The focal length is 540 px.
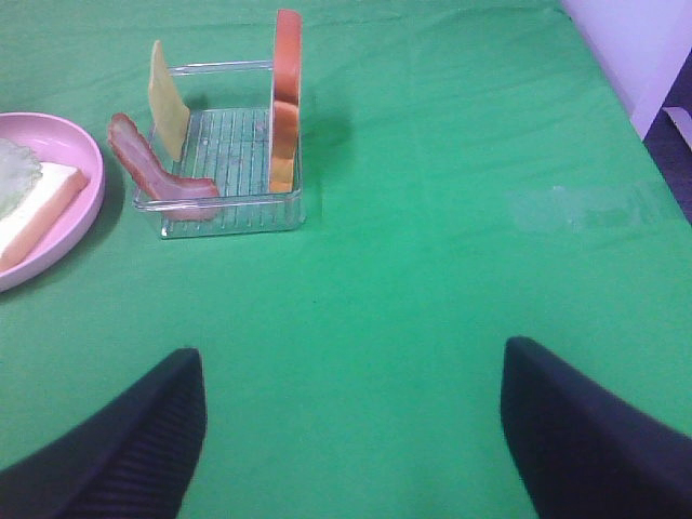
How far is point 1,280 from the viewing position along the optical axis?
1.317 feet

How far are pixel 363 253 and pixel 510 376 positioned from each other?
330 millimetres

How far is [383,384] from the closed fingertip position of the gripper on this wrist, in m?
0.261

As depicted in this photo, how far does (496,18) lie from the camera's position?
663 mm

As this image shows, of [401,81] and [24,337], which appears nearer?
[24,337]

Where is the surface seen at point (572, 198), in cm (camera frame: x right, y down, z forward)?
(19.8, -3.7, 47.7)

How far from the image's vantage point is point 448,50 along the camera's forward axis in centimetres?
62.3

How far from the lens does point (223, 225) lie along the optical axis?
0.458 m

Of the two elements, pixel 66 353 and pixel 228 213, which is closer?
pixel 66 353

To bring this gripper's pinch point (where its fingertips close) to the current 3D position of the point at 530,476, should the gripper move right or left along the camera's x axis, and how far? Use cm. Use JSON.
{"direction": "right", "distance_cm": 3.6}

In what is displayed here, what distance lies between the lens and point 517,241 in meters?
0.448

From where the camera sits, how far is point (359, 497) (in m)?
0.327

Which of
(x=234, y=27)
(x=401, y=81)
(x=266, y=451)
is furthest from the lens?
(x=234, y=27)

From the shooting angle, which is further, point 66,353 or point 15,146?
point 15,146

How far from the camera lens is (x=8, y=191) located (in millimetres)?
445

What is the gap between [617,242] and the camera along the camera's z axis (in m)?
0.445

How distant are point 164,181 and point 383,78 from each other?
0.878ft

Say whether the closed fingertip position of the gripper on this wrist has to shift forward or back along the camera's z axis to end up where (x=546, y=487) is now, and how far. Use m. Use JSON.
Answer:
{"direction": "back", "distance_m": 0.020}

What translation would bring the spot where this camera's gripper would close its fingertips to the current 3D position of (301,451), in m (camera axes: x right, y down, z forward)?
(-0.029, 0.102, 0.224)

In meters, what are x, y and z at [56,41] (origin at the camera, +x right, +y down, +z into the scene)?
(-0.339, -0.233, 0.640)

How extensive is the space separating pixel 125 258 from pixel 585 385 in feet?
1.353

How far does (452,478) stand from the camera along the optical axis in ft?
1.092

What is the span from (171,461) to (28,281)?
39.6cm

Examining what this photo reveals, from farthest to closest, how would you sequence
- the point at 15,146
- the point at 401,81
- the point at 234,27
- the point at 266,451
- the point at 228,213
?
the point at 234,27 > the point at 401,81 > the point at 15,146 > the point at 228,213 > the point at 266,451

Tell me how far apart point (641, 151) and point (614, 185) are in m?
0.058

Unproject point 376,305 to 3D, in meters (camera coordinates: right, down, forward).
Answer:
(0.023, 0.049, 0.411)

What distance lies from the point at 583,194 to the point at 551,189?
0.026 metres
